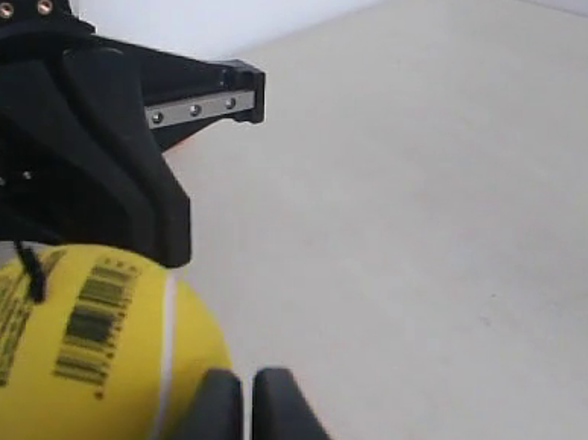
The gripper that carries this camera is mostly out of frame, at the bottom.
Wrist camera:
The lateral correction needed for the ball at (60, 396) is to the left.
